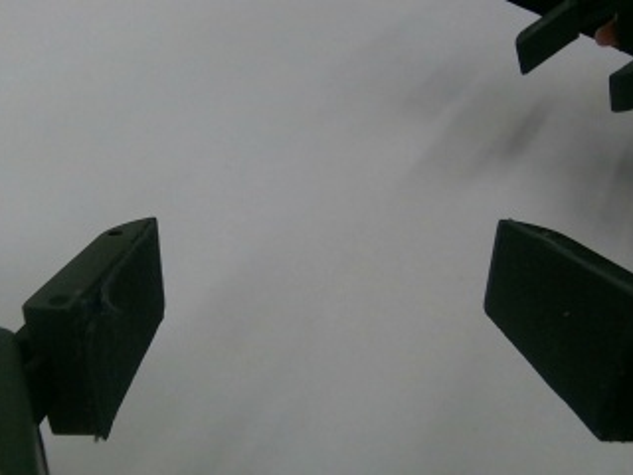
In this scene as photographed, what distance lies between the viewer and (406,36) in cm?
39.1

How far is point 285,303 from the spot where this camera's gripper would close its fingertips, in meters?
0.101

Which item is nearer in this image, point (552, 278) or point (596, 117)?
point (552, 278)

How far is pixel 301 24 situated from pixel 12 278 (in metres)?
0.302

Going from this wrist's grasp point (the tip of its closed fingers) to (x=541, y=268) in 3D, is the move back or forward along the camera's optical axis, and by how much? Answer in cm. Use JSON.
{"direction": "back", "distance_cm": 2.2}

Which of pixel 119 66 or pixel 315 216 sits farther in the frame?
pixel 119 66

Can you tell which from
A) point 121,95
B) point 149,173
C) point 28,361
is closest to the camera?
point 28,361

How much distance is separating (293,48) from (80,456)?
0.312 metres

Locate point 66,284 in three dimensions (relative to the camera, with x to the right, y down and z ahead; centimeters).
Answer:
(-4.3, 0.8, 6.9)

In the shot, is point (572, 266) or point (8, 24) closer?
point (572, 266)

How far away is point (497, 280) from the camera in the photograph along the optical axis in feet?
0.340

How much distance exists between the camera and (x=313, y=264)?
227 mm

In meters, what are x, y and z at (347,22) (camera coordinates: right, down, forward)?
(0.027, -0.193, 0.387)

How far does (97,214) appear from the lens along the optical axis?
0.700ft

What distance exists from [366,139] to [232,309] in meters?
0.159

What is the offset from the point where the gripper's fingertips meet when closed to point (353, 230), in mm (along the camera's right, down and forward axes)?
(20, -10, 134)

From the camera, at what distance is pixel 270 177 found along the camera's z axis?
25.8 centimetres

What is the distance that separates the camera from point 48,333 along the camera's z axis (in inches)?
2.52

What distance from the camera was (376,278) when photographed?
0.231m

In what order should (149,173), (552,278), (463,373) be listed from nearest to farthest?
(552,278), (463,373), (149,173)

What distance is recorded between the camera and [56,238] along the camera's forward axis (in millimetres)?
200

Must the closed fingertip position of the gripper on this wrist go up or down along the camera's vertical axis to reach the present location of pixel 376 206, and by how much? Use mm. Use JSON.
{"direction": "up", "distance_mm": 25}

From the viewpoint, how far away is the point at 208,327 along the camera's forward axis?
0.192 m

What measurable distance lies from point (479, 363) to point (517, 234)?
0.457 ft

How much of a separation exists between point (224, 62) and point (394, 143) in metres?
0.140

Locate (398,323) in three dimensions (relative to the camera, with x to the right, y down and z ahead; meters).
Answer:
(0.040, 0.043, 0.218)

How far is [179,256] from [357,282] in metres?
0.092
